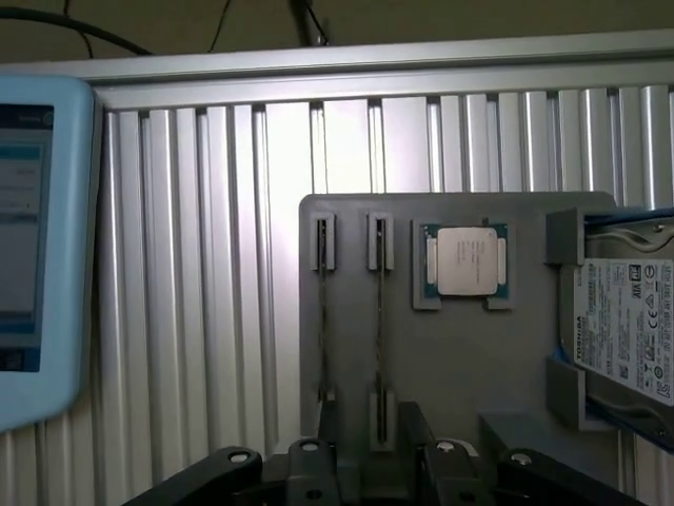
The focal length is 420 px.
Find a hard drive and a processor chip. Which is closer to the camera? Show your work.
Hard drive: pixel (614, 297), depth ≈ 20.8 cm
Processor chip: pixel (467, 266), depth ≈ 25.8 cm
Depths: 20.8 < 25.8
Closer: hard drive
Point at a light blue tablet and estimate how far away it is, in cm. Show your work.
Position in the image: (50, 115)
Endpoints: (50, 77), (50, 415)
Size in pixels = 415 − 77 = 338 px
Physical size ≈ 20.7 cm
Distance from the camera = focal length × physical size / size in pixels = 420 × 20.7 / 338 = 25.7 cm
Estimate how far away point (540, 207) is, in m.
0.27
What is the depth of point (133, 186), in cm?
28.5
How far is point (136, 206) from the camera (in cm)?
28.5
